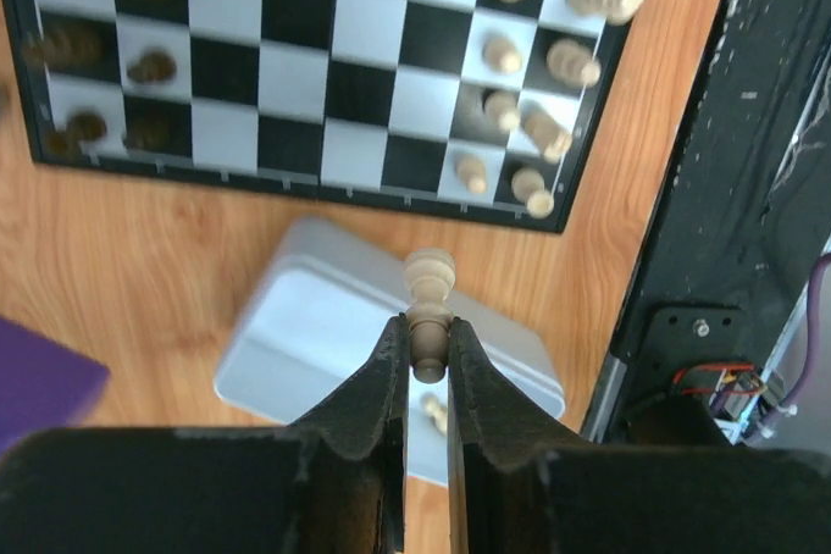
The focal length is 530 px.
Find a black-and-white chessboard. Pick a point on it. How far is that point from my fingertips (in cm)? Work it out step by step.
Where the fingertips would meet: at (431, 328), depth ≈ 14.9 cm
Black-and-white chessboard: at (317, 103), depth ≈ 26.0 cm
Ahead = object depth − fingertip depth = 26.0 − 14.9 = 11.1 cm
Right of the fingertips ≈ -5.7 cm
Down from the fingertips ≈ -9.8 cm
Total distance = √(ahead² + right² + down²) = √(11.1² + (-5.7)² + (-9.8)²) = 15.9 cm
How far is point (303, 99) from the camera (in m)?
0.259
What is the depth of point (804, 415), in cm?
43.0
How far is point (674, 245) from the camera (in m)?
0.340
